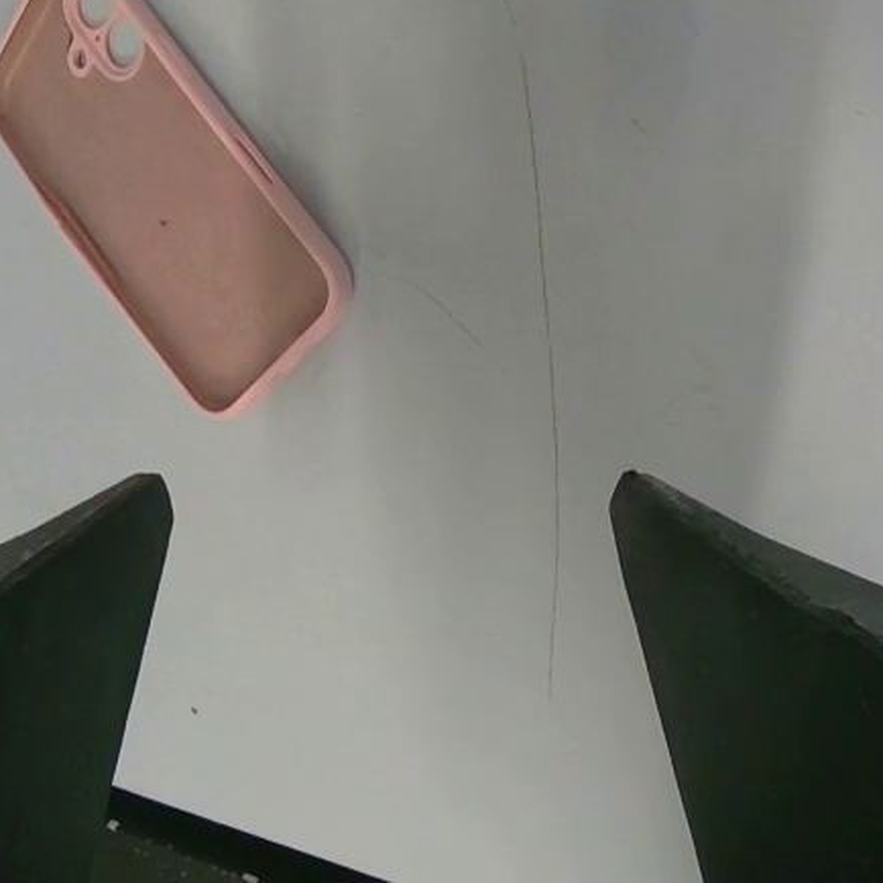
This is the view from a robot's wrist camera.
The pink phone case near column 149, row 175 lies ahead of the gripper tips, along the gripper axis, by 150 mm.
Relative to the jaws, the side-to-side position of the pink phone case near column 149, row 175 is 83 mm left.
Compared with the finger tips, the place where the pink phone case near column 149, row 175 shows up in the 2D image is higher.
